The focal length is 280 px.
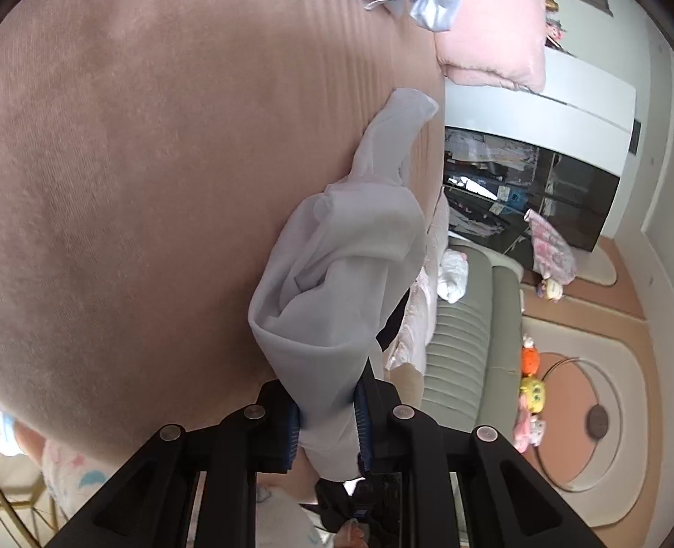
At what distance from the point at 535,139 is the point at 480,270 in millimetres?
1168

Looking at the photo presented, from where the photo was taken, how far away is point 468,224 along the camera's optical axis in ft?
7.70

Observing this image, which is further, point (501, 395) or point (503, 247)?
point (503, 247)

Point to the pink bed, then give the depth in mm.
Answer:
[150, 178], 64 mm

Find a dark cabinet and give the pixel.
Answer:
(571, 202)

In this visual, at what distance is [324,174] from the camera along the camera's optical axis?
166 millimetres

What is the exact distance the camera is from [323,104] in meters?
0.14

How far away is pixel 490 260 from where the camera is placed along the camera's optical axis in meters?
1.59

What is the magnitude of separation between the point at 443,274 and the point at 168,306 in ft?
4.36

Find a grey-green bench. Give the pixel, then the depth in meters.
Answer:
(466, 320), 1.230 meters

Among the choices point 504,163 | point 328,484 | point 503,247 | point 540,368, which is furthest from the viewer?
point 503,247

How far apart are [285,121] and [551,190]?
245.3cm

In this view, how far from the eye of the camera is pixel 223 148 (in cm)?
8.7

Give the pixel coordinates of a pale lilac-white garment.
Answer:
(345,266)

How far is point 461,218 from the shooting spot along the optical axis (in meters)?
2.33

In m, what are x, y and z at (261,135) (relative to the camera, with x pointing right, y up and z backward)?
(-0.031, 0.059, -0.105)

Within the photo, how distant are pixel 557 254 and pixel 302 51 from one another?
2.31 metres

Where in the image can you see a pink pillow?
(495, 42)

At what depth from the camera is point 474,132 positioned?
1726 millimetres

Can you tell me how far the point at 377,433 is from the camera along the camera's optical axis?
0.236ft

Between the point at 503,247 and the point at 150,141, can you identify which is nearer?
the point at 150,141

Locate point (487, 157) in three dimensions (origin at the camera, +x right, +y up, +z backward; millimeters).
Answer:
(1175, 914, -1819)
